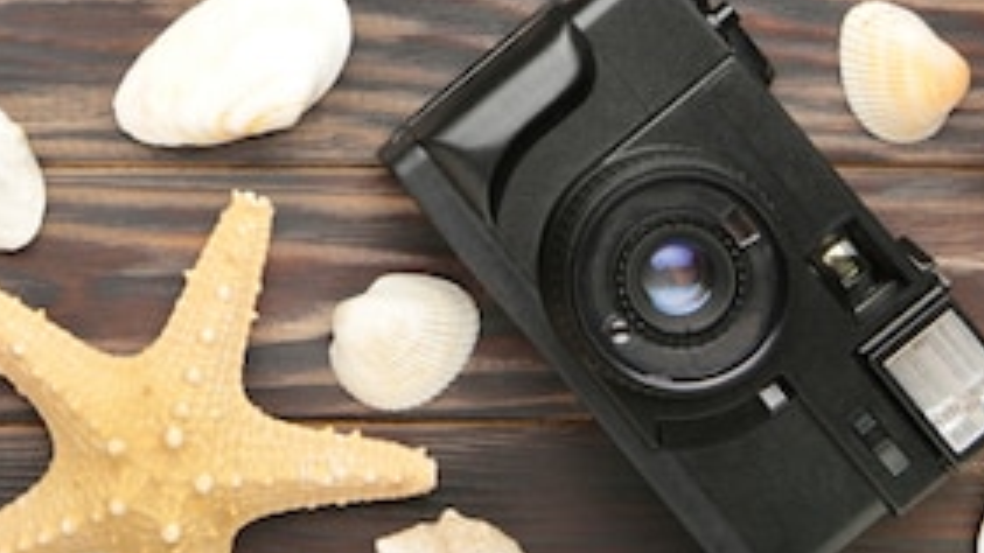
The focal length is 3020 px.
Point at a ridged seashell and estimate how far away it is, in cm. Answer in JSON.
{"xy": [239, 61], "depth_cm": 75.0}
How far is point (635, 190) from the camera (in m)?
0.705
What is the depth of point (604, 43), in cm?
72.5
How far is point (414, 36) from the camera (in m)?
0.769
